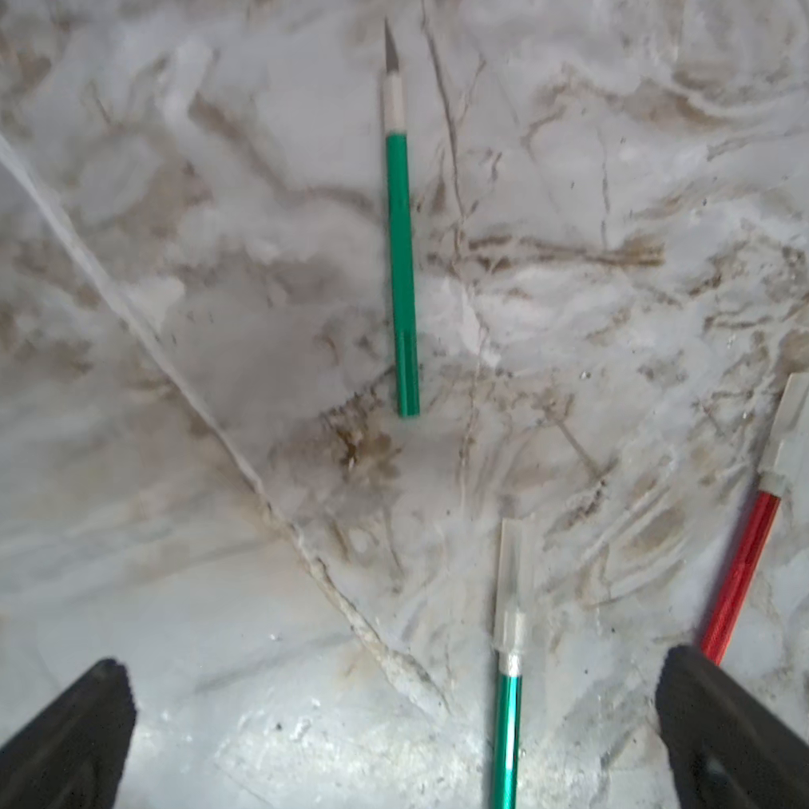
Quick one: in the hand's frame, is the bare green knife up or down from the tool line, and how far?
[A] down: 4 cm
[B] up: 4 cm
B
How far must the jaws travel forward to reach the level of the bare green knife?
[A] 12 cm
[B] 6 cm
A
